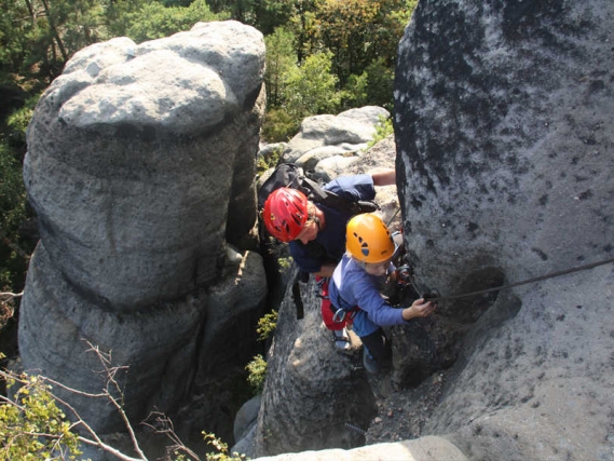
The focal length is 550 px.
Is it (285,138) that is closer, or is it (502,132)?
(502,132)

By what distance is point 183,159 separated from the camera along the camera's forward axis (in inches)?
300

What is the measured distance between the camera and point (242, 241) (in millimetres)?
10699

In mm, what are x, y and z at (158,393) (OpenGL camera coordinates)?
(-2863, -3133, -10515)

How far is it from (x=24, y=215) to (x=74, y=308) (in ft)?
31.5

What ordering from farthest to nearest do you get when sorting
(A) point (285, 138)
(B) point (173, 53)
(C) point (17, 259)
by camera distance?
(C) point (17, 259)
(A) point (285, 138)
(B) point (173, 53)

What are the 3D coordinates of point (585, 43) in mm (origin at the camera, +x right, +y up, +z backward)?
(1834, 1230, -3611)

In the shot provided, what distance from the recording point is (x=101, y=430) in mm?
10239

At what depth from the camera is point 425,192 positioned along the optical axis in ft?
14.5

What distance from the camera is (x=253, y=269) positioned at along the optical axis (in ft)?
34.5

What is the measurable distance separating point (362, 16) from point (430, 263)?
13.5 metres

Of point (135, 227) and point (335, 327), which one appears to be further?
point (135, 227)

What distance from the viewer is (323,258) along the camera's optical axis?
583 cm

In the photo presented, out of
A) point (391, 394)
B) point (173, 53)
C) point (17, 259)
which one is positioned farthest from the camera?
point (17, 259)

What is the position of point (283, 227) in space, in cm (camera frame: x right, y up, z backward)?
(-23, 3, -529)

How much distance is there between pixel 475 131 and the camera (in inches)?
159

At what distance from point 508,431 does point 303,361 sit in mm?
3601

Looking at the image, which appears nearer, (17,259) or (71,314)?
(71,314)

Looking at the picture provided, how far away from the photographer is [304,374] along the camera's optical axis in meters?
6.65

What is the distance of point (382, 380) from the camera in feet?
19.5

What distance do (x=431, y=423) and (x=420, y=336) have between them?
38.7 inches

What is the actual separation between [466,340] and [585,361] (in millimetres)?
1577

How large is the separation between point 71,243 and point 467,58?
664 centimetres
